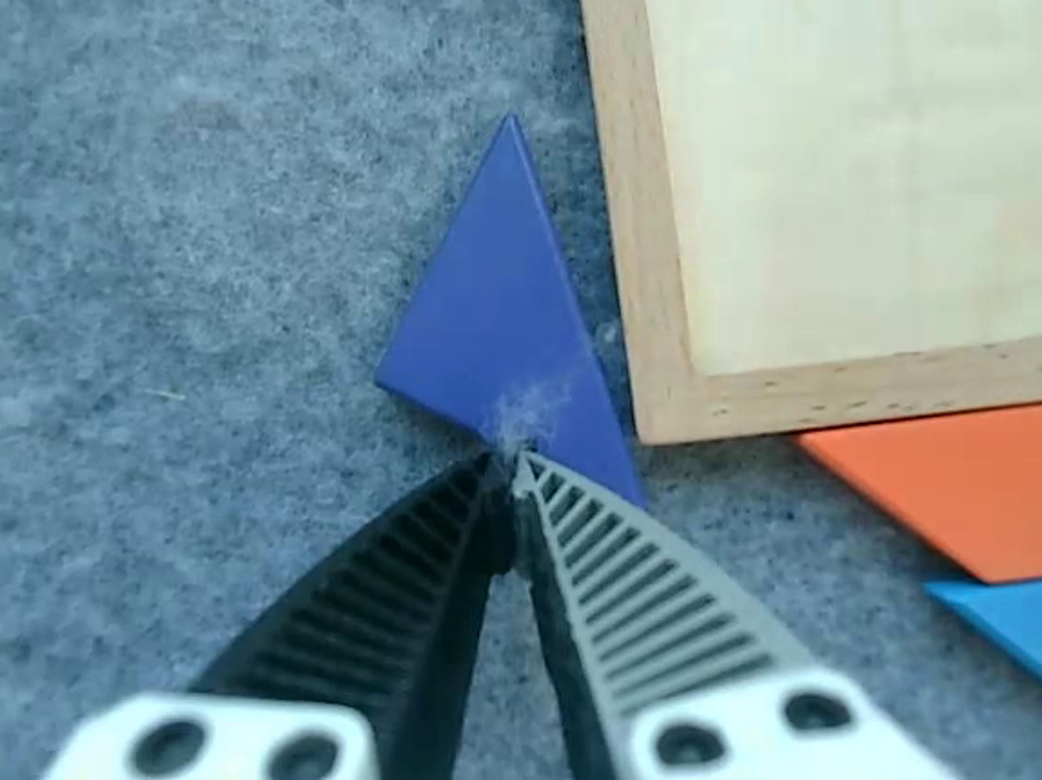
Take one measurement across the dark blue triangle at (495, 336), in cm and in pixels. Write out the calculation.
Real span ≈ 3.2 cm
Edge pixels: (377, 375), (580, 308)
Apparent span = √((580 - 377)² + (375 - 308)²) = 214 px
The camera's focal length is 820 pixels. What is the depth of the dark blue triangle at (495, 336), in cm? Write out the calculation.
Depth = focal length × real span / apparent span = 820 × 3.2 / 214 = 12.3 cm
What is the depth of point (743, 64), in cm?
12.7
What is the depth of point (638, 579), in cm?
9.5
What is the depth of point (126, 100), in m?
0.137
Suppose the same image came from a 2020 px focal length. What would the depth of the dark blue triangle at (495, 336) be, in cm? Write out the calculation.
Depth = focal length × real span / apparent span = 2020 × 3.2 / 214 = 30.2 cm
